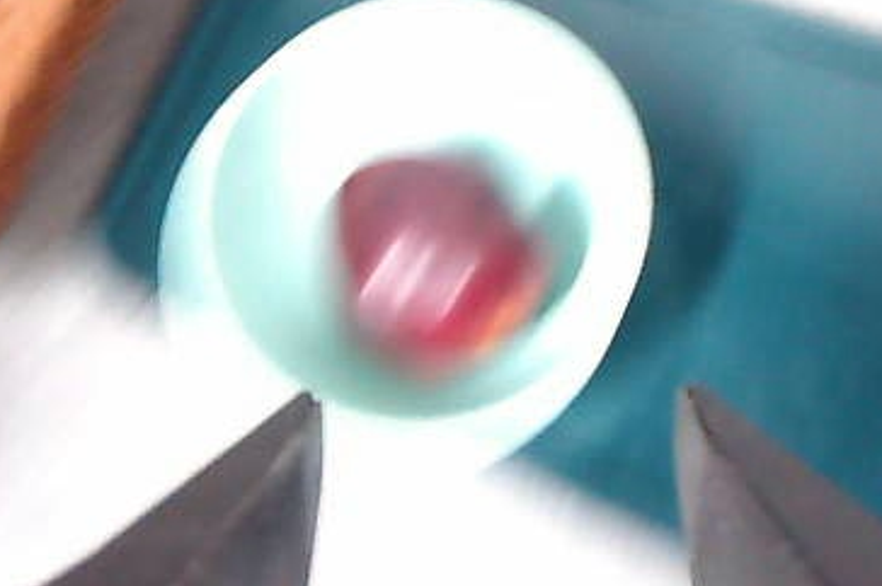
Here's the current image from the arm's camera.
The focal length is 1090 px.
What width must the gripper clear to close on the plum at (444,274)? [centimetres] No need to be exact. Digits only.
5
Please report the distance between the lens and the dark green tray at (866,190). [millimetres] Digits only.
309
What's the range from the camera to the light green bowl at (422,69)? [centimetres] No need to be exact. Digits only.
31
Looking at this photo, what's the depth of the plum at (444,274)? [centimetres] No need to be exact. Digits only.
27
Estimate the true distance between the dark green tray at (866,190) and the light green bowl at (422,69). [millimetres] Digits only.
130
